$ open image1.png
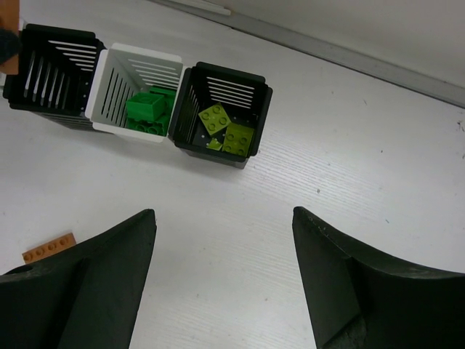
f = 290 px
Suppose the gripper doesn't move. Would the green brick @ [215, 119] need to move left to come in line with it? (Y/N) N.
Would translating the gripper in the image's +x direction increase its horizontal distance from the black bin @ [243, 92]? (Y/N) N.
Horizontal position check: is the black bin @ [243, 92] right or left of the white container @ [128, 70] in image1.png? right
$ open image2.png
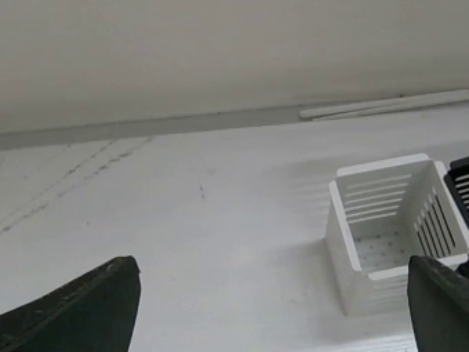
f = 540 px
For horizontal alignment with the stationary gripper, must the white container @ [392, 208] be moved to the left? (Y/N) Y.
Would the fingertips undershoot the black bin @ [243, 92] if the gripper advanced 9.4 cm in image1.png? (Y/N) Y.
